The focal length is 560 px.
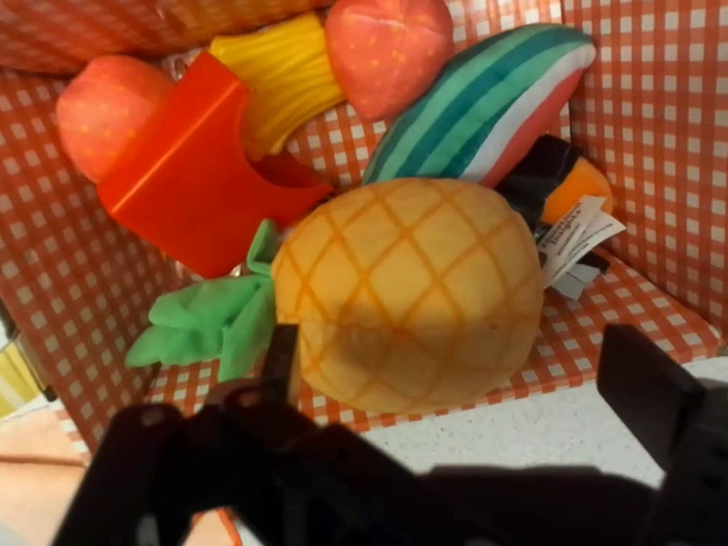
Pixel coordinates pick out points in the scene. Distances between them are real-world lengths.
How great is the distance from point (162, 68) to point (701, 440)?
23.0 cm

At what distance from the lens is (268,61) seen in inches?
8.60

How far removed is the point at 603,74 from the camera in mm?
230

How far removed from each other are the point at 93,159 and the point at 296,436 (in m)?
0.16

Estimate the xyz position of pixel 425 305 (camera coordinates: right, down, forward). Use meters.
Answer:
(0.018, 0.010, 0.166)

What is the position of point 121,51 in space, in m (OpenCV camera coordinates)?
(-0.092, -0.085, 0.208)

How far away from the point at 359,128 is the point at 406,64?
5.6cm

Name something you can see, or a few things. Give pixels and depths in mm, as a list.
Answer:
- glossy red carton [192, 175]: 197 mm
- green-striped watermelon wedge [479, 105]: 207 mm

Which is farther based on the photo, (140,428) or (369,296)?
(369,296)

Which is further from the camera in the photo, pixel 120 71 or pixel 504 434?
pixel 504 434

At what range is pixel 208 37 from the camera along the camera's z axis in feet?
0.72

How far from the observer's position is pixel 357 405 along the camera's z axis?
0.19 metres

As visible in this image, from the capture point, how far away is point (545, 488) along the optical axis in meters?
0.09

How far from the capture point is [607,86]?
230 mm

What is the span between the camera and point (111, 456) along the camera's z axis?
9.6 centimetres

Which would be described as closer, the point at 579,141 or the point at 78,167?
the point at 78,167

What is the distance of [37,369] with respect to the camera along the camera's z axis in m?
0.19

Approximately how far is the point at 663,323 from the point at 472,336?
0.10m
